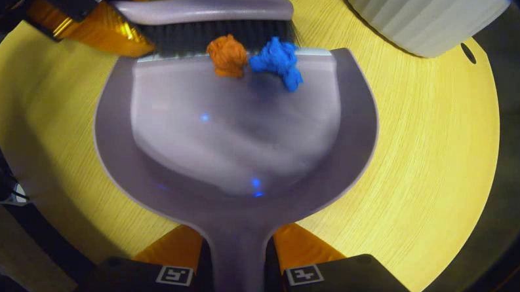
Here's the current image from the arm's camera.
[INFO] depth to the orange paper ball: 16 cm
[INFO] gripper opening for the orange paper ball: 3 cm
